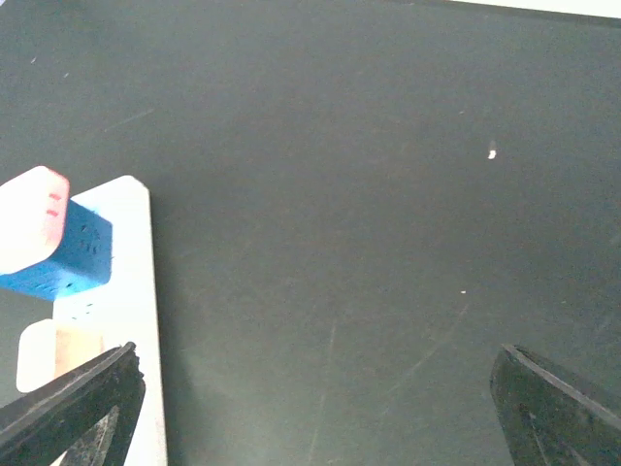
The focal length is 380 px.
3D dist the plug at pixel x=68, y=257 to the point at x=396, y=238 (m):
0.240
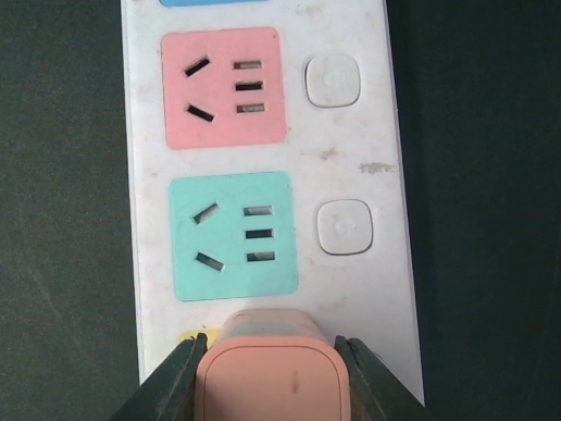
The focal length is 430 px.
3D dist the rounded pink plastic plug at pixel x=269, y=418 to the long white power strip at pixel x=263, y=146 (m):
0.072
